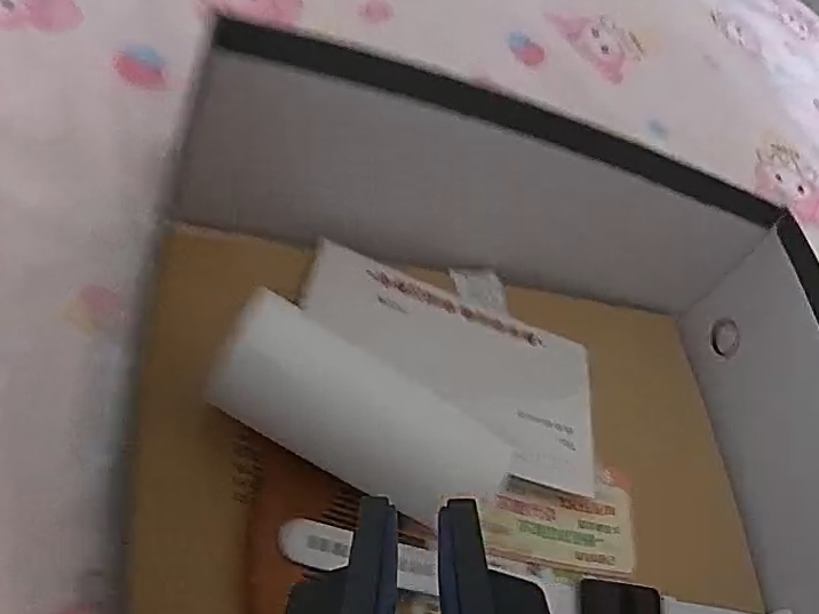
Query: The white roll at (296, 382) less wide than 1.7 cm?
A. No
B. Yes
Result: A
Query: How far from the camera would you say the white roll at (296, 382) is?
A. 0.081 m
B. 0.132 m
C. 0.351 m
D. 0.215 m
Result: D
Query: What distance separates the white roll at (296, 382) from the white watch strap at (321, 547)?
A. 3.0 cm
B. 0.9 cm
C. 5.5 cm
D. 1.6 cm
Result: C
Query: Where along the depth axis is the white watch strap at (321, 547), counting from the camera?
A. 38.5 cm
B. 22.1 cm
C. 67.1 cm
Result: B
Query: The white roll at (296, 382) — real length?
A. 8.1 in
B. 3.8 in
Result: B
